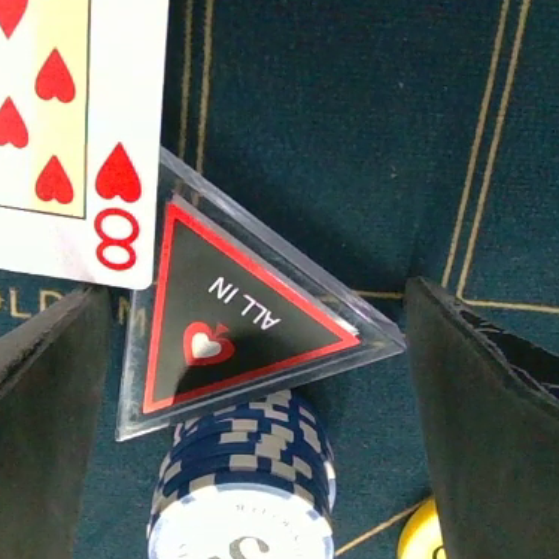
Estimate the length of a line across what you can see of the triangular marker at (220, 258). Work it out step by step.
Actual span ≈ 5.5 cm
Edge pixels: (192, 169), (263, 395)
Span in the image = √((263 - 192)² + (395 - 169)²) = 237 px
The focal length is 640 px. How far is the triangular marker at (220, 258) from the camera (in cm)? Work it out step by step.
Depth = focal length × actual span / span in the image = 640 × 5.5 / 237 = 14.9 cm
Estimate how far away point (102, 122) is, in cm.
13.0
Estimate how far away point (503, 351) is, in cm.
9.9
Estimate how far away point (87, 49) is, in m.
0.125
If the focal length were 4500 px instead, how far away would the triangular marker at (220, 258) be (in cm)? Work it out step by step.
Depth = focal length × actual span / span in the image = 4500 × 5.5 / 237 = 104.4 cm
